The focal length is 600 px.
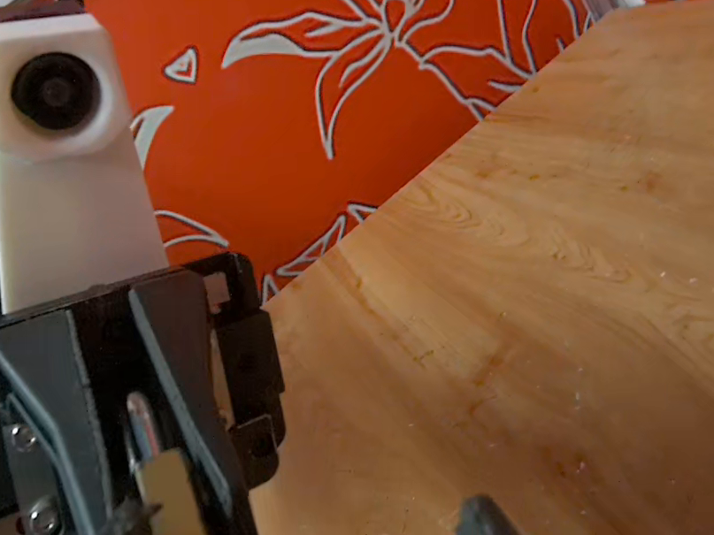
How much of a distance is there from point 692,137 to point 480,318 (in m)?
0.208

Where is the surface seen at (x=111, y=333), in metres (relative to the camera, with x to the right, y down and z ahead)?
(-0.062, 0.015, 0.147)

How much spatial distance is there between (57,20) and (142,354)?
0.271ft

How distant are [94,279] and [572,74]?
0.624 m

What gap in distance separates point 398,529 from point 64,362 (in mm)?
269

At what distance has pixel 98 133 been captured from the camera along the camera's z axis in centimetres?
15.7

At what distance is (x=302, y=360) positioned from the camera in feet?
1.839

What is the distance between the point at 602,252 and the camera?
1.420 ft

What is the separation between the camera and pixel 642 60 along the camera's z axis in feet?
1.955

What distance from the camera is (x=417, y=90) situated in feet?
2.422

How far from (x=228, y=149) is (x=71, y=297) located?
1.801 ft

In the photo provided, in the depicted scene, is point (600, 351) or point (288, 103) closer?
point (600, 351)

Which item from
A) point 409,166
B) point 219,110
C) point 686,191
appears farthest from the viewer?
point 409,166

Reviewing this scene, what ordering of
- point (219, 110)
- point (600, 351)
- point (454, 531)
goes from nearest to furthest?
point (454, 531) < point (600, 351) < point (219, 110)

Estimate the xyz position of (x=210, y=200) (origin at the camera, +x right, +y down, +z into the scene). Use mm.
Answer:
(-179, -78, 697)

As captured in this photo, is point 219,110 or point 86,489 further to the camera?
point 219,110

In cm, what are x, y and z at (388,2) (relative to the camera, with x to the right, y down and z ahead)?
(3.6, -30.3, 69.5)

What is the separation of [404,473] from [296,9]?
49.5cm

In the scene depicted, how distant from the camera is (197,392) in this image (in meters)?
0.131

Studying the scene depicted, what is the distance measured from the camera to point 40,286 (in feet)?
0.537

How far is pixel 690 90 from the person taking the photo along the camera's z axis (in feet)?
1.685

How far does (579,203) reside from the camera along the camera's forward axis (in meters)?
0.486

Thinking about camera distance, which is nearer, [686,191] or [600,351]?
[600,351]
